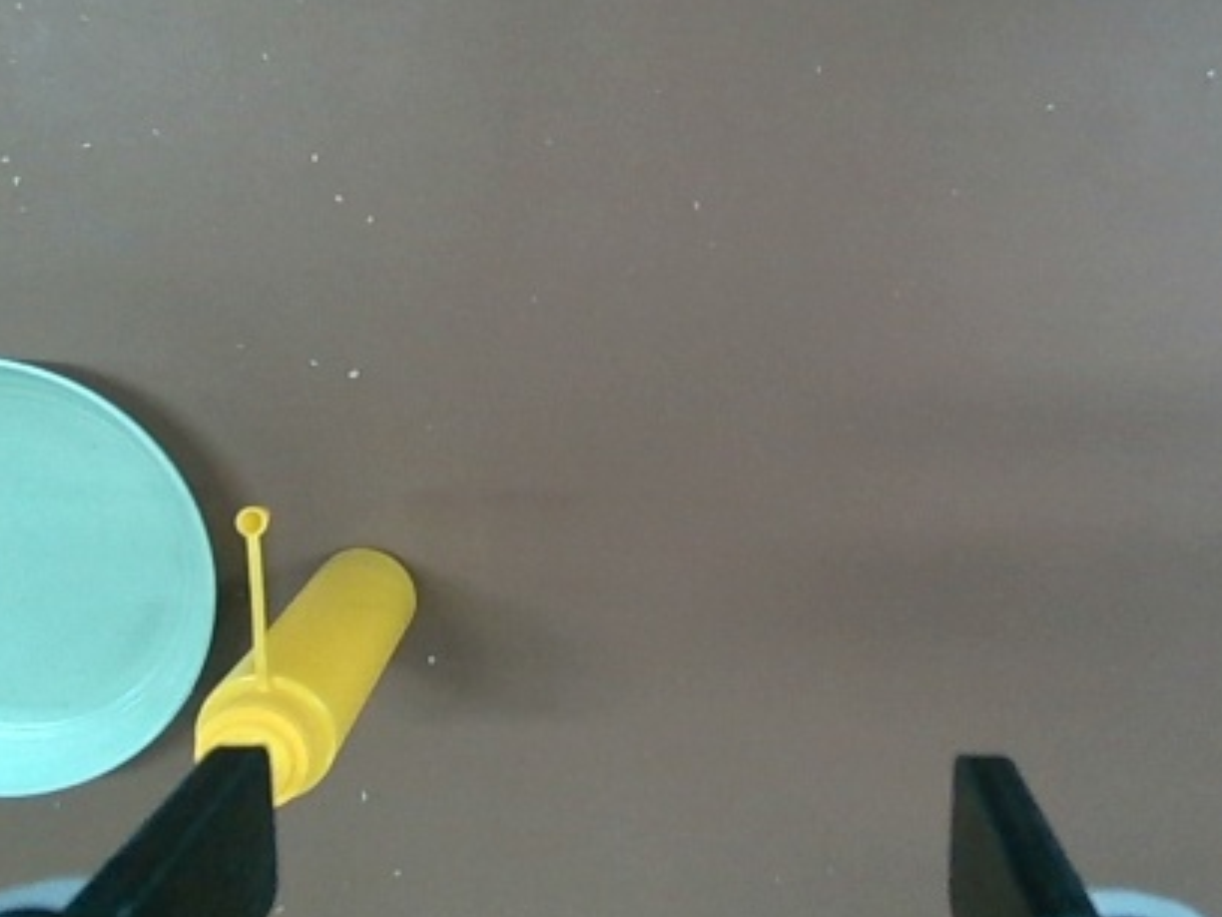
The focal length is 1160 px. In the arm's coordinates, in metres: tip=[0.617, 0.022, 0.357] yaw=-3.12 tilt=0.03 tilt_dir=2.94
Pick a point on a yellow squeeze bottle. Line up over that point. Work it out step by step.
Yellow squeeze bottle: pixel (295, 696)
Spot straight below the gripper: (646, 395)
Offset right in the image ≈ -0.117 m
Offset up in the image ≈ -0.078 m
Image right, in the arm's axes = (cos(yaw), sin(yaw)) = (cos(-3.12), sin(-3.12)) = (-1.000, -0.022)
Image up, in the arm's axes = (-sin(yaw), cos(yaw)) = (0.022, -1.000)
Move = offset right × image right + offset up × image up = -0.117 × (-1.000, -0.022) + (-0.078) × (0.022, -1.000) = (0.115, 0.081) m
New position = tip + move = (0.617, 0.022) + (0.115, 0.081) = (0.732, 0.103) m
Distance to move = √(0.115² + 0.081²) = 0.141 m
Lined up already (within 0.02 m)? 0.141 ≥ 0.02, so no
